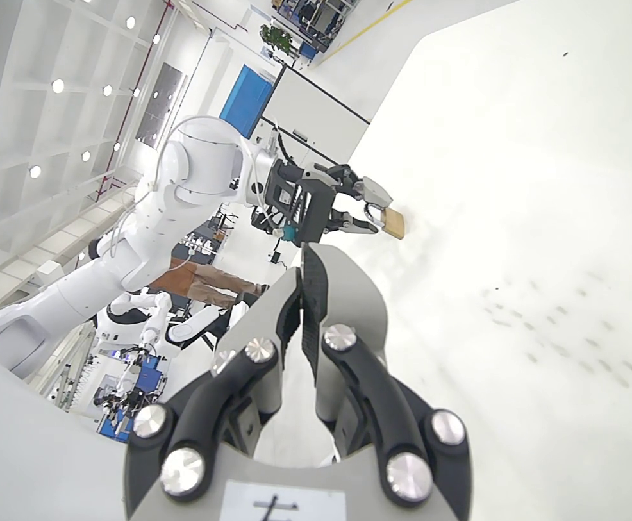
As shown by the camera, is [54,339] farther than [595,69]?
Yes

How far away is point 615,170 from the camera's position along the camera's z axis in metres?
0.23

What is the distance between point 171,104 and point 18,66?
2.97 m

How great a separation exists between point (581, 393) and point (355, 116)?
2.51 meters

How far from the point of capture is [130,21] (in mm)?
4630

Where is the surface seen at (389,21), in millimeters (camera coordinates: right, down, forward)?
(875, -2801, 3591)

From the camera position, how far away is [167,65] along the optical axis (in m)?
5.58

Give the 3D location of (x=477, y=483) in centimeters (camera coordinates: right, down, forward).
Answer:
(11.9, 16.3, 22.4)

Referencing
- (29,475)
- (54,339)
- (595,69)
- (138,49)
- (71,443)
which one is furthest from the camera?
(138,49)

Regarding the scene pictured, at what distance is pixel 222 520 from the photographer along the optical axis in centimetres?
5.0

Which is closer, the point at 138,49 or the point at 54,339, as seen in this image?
the point at 54,339

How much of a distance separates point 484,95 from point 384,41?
12.562ft

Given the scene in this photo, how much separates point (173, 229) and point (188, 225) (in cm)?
2.4

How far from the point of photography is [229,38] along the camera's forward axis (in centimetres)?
567.2

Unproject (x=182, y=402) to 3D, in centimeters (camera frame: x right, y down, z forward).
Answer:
(-3.3, 3.6, 7.3)

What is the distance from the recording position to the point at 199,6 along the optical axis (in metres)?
5.45

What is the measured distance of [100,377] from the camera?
4074mm

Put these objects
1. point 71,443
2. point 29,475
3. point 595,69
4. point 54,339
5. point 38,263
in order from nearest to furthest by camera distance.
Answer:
point 595,69, point 29,475, point 71,443, point 54,339, point 38,263

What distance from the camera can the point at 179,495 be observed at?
0.05 meters

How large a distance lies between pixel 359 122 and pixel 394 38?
1.57m

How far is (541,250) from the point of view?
0.26m

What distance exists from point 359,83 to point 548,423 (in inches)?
159.62

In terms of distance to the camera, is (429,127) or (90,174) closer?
(429,127)
